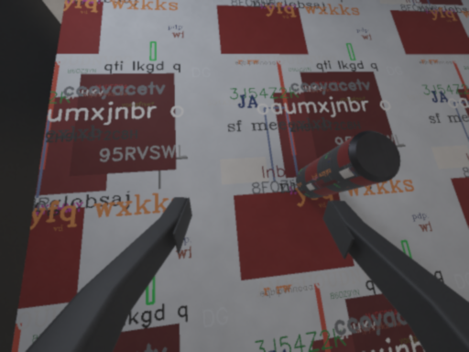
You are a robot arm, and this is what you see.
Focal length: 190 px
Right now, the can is 0.12 m from the gripper tips.
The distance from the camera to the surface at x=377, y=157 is 0.18 m.
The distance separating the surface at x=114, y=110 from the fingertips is 0.31 m.
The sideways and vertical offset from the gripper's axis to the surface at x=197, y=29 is 0.10 m left and 0.14 m up.
